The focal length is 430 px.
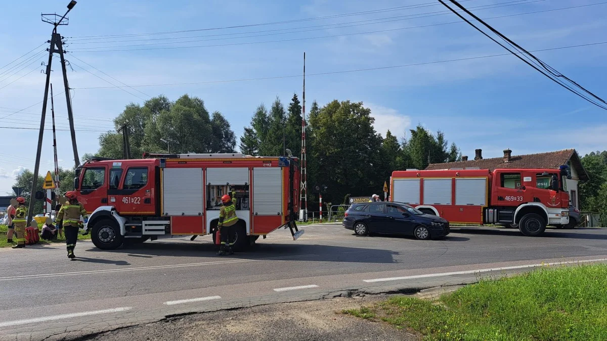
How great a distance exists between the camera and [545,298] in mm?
5926

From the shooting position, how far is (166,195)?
1203cm

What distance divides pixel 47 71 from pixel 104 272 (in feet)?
51.9

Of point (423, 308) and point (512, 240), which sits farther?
point (512, 240)

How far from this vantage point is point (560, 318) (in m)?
5.18

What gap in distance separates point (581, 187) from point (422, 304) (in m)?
41.9

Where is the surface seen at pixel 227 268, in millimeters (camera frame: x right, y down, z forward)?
(-1636, 2123, 9344)

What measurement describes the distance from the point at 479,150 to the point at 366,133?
1546cm

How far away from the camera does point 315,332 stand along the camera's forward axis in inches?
198

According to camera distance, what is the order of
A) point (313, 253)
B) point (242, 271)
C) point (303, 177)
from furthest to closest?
1. point (303, 177)
2. point (313, 253)
3. point (242, 271)

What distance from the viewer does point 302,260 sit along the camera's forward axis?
10406mm

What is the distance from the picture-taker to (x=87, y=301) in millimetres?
6535

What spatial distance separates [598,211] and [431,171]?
1151 inches

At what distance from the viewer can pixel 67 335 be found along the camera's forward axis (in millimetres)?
4957

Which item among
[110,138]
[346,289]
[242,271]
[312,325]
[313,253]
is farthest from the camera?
[110,138]

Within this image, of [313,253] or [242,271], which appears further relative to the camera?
[313,253]

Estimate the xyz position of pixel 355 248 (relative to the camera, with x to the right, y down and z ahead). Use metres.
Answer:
(1.53, 2.30, 12.74)

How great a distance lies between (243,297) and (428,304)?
9.11ft

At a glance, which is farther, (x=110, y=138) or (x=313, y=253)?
(x=110, y=138)

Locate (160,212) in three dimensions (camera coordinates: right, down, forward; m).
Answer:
(-4.00, 1.17, 12.09)

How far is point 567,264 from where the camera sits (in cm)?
904

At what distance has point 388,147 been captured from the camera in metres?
62.7

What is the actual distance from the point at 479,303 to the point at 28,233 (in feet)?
47.2
